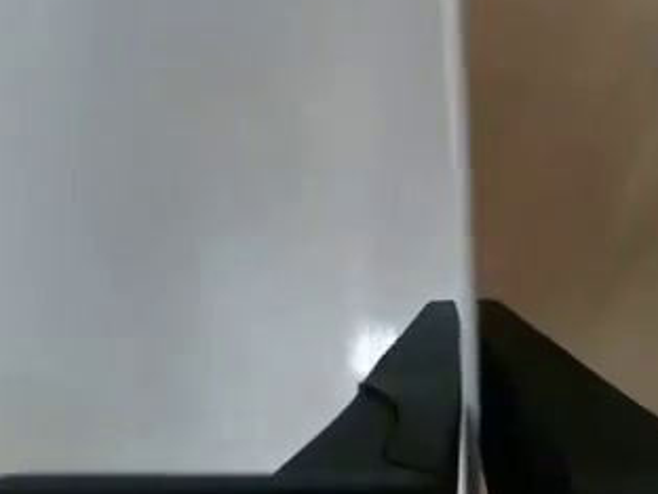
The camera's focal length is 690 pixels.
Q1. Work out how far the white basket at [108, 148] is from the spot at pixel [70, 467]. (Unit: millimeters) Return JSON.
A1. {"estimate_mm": 85}

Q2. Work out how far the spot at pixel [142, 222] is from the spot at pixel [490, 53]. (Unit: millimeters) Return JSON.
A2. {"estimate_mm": 91}

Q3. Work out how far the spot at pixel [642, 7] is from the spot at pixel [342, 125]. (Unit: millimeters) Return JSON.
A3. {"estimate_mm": 66}

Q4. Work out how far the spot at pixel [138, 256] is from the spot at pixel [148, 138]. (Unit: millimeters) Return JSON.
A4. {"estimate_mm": 29}

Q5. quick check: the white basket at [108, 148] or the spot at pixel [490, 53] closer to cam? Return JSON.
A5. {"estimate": "spot at pixel [490, 53]"}

